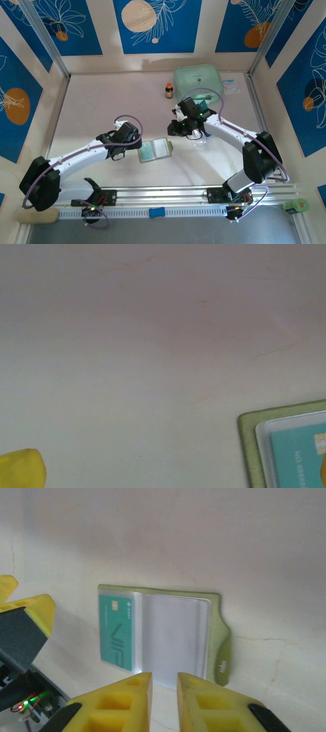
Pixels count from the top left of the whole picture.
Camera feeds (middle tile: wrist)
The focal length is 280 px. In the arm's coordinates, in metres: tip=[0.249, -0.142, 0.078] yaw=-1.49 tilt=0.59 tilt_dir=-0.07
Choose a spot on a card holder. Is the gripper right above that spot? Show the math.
Card holder: at (252, 472)
Going straight down, the gripper lands at: (170, 436)
Offset right in the image ≈ 0.045 m
Offset up in the image ≈ -0.022 m
Image right, in the arm's axes = (cos(yaw), sin(yaw)) = (cos(-1.49), sin(-1.49)) = (0.081, -0.997)
Image up, in the arm's axes = (-sin(yaw), cos(yaw)) = (0.997, 0.081)
Move = offset right * image right + offset up * image up = 0.045 * (0.081, -0.997) + (-0.022) * (0.997, 0.081) = (-0.018, -0.047) m
Target = tip + move = (0.249, -0.142) + (-0.018, -0.047) = (0.231, -0.189) m
Length of the move = sqrt((-0.018)^2 + (-0.047)^2) = 0.050 m
Lined up (within 0.02 m)? 0.050 >= 0.02, so no
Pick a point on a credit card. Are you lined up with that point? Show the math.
Credit card: at (303, 472)
Going straight down, the gripper lands at: (170, 436)
Offset right in the image ≈ 0.073 m
Offset up in the image ≈ -0.021 m
Image right, in the arm's axes = (cos(yaw), sin(yaw)) = (cos(-1.49), sin(-1.49)) = (0.081, -0.997)
Image up, in the arm's axes = (-sin(yaw), cos(yaw)) = (0.997, 0.081)
Move = offset right * image right + offset up * image up = 0.073 * (0.081, -0.997) + (-0.021) * (0.997, 0.081) = (-0.015, -0.074) m
Target = tip + move = (0.249, -0.142) + (-0.015, -0.074) = (0.234, -0.216) m
Length of the move = sqrt((-0.015)^2 + (-0.074)^2) = 0.076 m
Lined up (within 0.02 m)? 0.076 >= 0.02, so no
